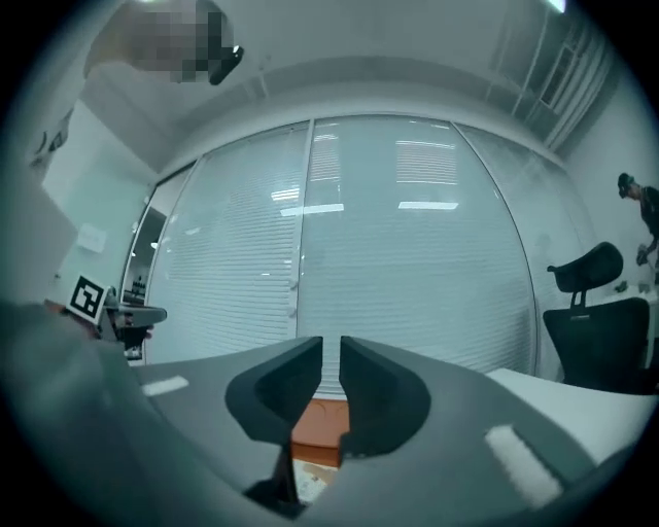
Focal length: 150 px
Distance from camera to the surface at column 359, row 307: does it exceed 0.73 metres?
Nope.
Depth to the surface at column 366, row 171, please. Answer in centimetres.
It's about 68.9 centimetres away.
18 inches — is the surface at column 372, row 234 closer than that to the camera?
Nope.
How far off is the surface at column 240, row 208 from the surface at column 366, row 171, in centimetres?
The distance is about 68.9 centimetres.
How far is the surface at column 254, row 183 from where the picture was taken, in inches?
Somewhere near 31.8 inches.
